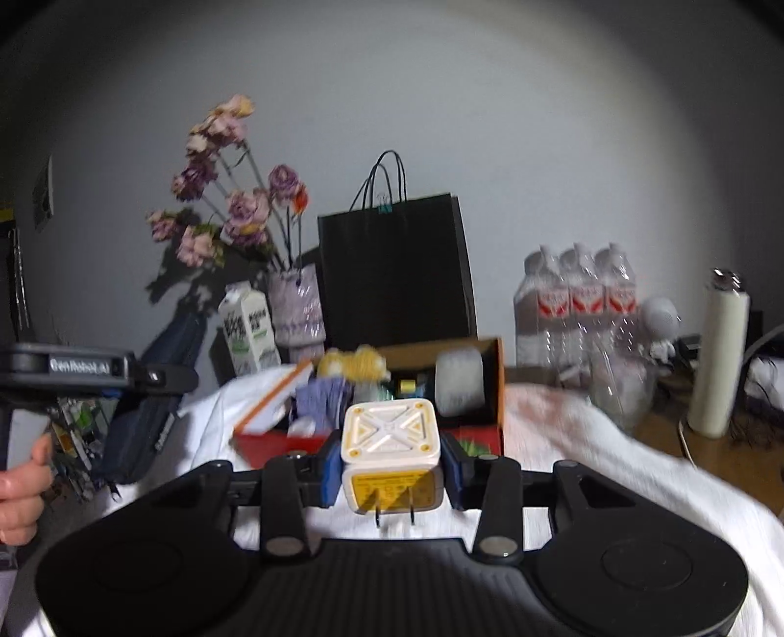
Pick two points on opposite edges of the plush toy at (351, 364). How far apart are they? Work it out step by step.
Real size ~ 9.8 cm
Opposite edges: (318, 365), (385, 363)
Size in the image = sqrt((385 - 318)**2 + (365 - 363)**2) = 67 px
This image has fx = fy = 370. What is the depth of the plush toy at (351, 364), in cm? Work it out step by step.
Distance = focal length * real size / size in the image = 370 * 9.8 / 67 = 54.1 cm
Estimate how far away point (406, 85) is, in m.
0.55
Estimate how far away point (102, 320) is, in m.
1.15
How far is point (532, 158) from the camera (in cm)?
53.0
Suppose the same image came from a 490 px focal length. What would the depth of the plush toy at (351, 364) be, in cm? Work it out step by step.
Distance = focal length * real size / size in the image = 490 * 9.8 / 67 = 71.7 cm
